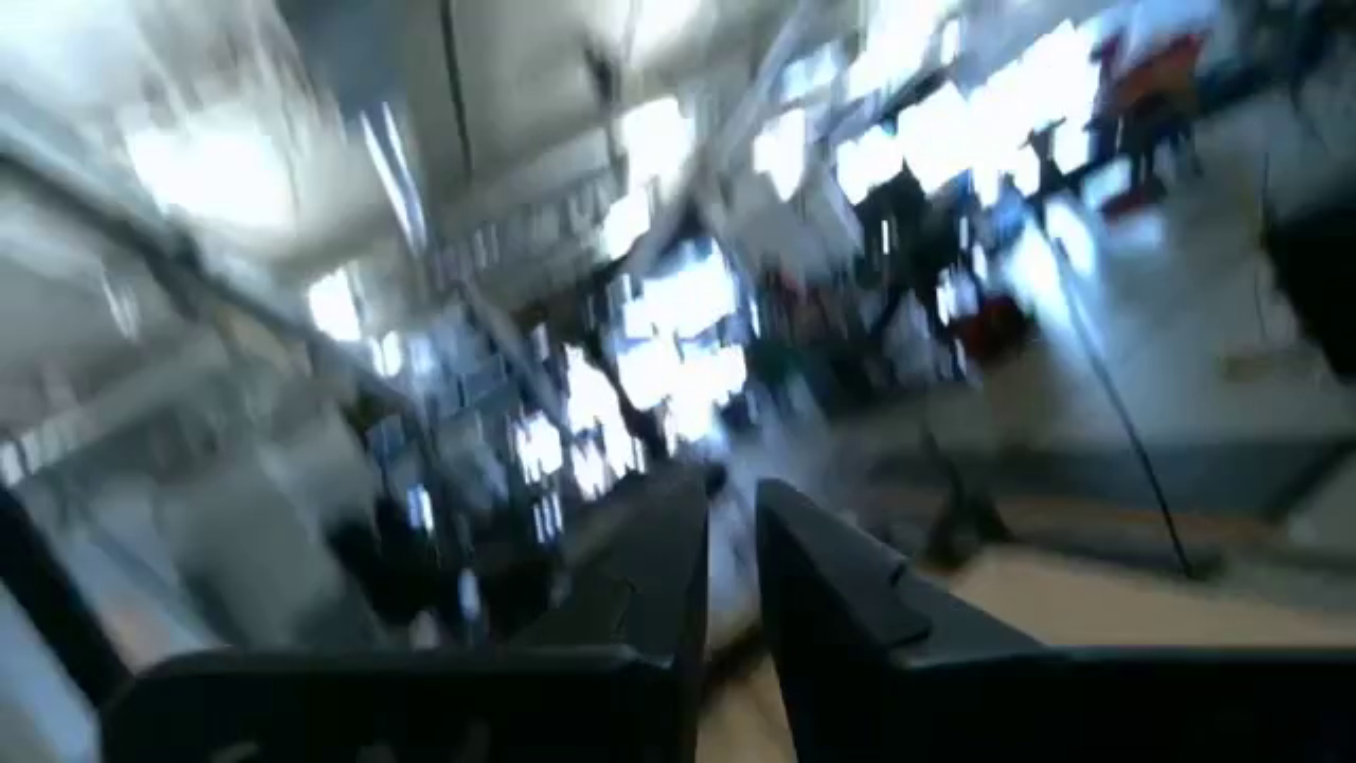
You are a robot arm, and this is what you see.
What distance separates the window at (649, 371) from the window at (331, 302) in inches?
~70.5 in
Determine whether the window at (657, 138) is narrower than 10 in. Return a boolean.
false
